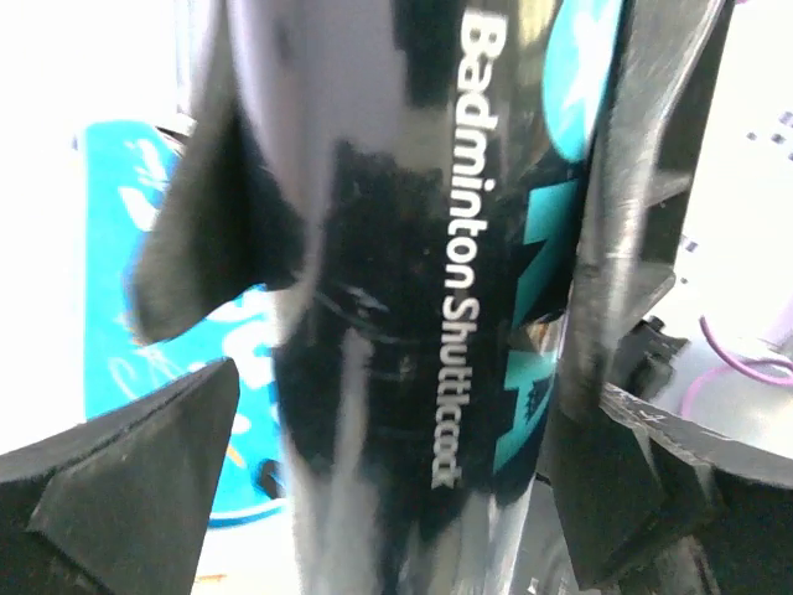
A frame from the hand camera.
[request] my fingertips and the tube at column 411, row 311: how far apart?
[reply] The gap from the gripper tips to the tube at column 411, row 311 is around 6.8 centimetres.
